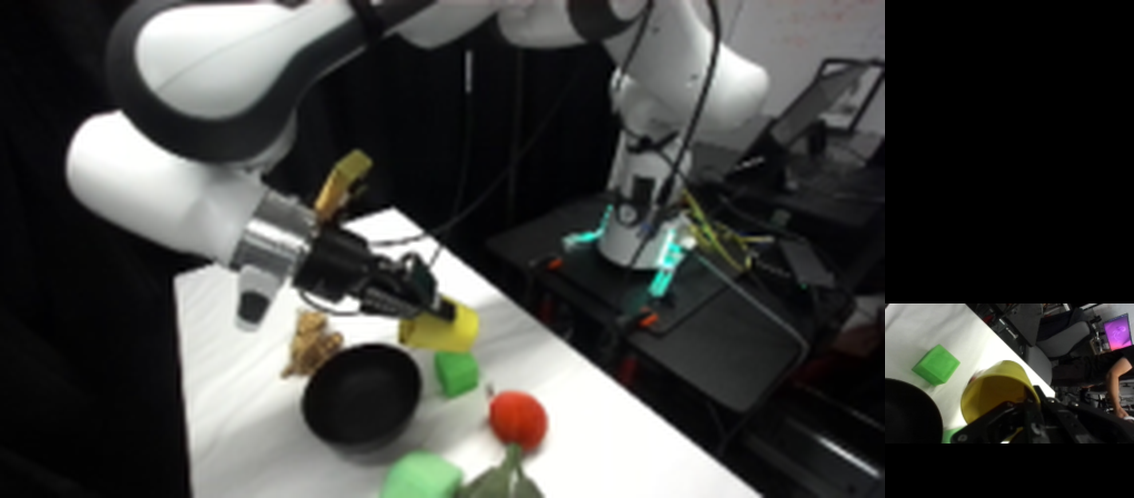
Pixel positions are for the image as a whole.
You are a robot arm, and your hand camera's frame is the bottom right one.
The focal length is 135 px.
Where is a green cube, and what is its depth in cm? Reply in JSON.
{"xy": [936, 365], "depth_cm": 24.8}
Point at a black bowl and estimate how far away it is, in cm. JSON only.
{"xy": [907, 413], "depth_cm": 23.6}
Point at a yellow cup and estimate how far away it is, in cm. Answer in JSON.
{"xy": [998, 390], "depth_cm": 19.6}
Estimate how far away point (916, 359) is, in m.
0.27
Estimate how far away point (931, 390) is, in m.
0.28
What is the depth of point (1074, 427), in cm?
8.0
